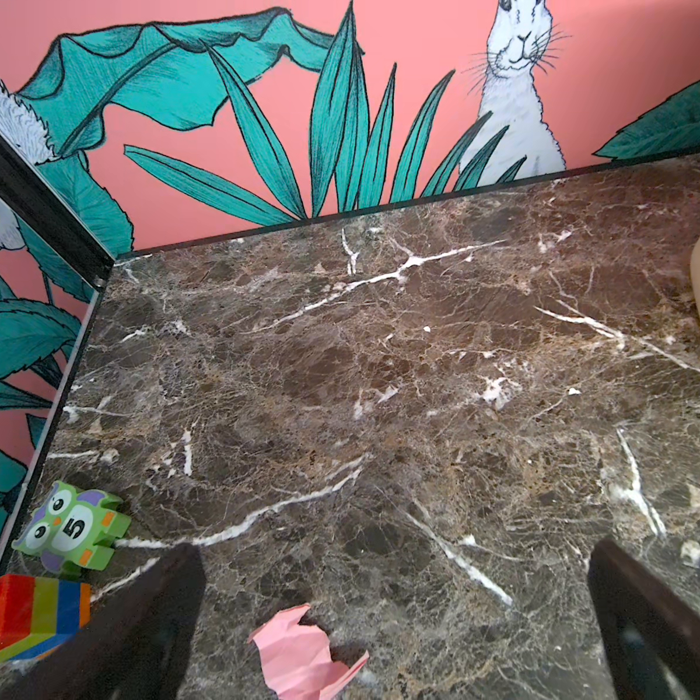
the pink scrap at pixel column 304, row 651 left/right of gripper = left
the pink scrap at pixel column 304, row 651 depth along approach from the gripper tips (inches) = 3.1
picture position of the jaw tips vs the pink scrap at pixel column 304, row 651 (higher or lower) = higher
